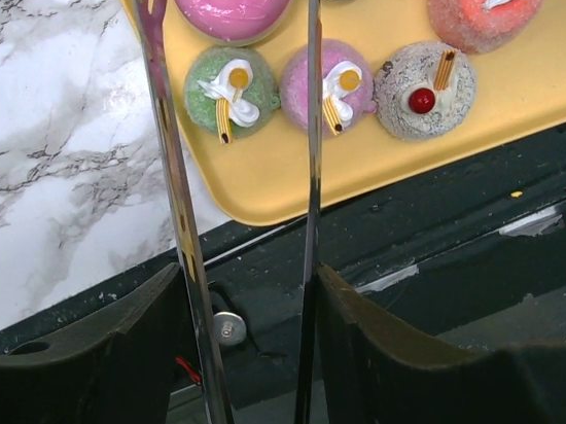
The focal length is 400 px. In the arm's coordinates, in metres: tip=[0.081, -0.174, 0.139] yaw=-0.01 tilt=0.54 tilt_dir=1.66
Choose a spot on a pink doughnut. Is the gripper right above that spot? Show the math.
Pink doughnut: at (236, 6)
Going straight down, the gripper lands at: (268, 186)
Error right in the picture ~ -0.015 m
Error up in the picture ~ 0.104 m
Picture right, in the arm's axes = (cos(yaw), sin(yaw)) = (cos(-0.01), sin(-0.01)) = (1.000, -0.010)
Picture up, in the arm's axes = (-sin(yaw), cos(yaw)) = (0.010, 1.000)
Move = error right * picture right + error up * picture up = -0.015 * (1.000, -0.010) + 0.104 * (0.010, 1.000) = (-0.014, 0.104) m
New position = tip + move = (0.081, -0.174) + (-0.014, 0.104) = (0.067, -0.070) m
Length of the move = sqrt((-0.014)**2 + 0.104**2) = 0.105 m
Lined up (within 0.02 m)? 0.105 >= 0.02, so no
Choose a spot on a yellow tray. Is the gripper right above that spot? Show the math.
Yellow tray: at (535, 80)
Going straight down, the gripper lands at: (268, 186)
Error right in the picture ~ 0.158 m
Error up in the picture ~ 0.068 m
Picture right, in the arm's axes = (cos(yaw), sin(yaw)) = (cos(-0.01), sin(-0.01)) = (1.000, -0.010)
Picture up, in the arm's axes = (-sin(yaw), cos(yaw)) = (0.010, 1.000)
Move = error right * picture right + error up * picture up = 0.158 * (1.000, -0.010) + 0.068 * (0.010, 1.000) = (0.159, 0.066) m
New position = tip + move = (0.081, -0.174) + (0.159, 0.066) = (0.240, -0.108) m
Length of the move = sqrt(0.159**2 + 0.066**2) = 0.172 m
Lined up (within 0.02 m)? 0.172 >= 0.02, so no
